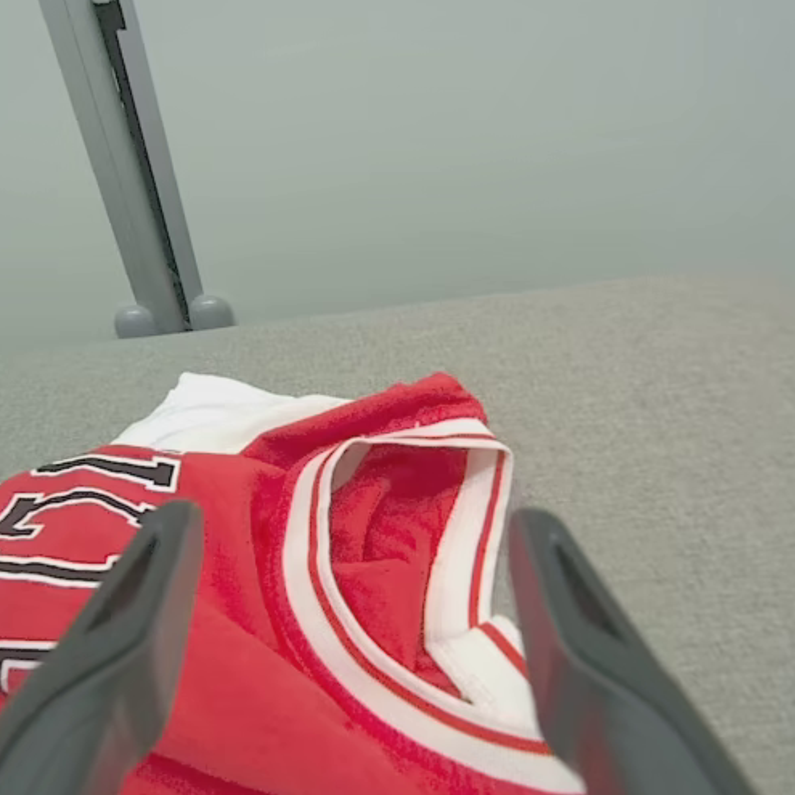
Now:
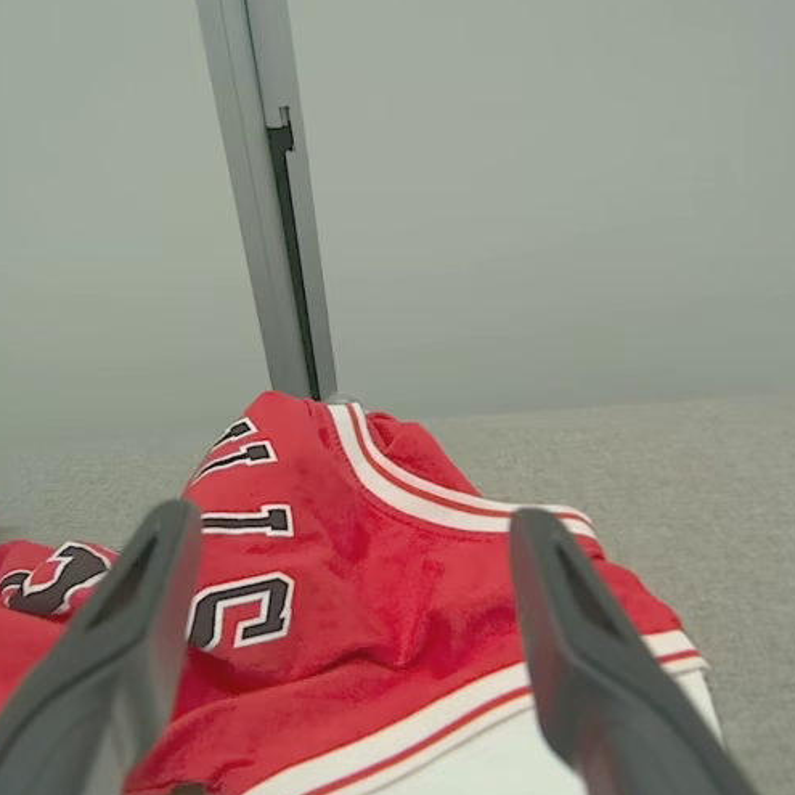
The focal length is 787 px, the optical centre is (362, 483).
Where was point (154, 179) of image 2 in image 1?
out of view
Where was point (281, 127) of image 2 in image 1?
[109, 3]
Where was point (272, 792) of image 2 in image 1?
hidden
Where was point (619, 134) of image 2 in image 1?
[470, 4]
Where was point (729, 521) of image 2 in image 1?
[559, 413]
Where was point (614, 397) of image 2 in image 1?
[484, 286]
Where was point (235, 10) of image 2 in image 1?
out of view
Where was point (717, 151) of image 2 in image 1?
[571, 21]
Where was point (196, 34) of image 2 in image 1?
out of view
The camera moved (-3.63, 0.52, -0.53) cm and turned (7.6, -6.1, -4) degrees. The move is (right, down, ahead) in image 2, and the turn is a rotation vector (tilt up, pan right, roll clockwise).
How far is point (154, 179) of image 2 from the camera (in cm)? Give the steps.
Same point in image 1: out of view, so can't triangulate
Depth by eye ≈ 66.0 cm
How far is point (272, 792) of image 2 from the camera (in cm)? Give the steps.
Same point in image 1: hidden, so can't triangulate
Depth by eye ≈ 23.1 cm
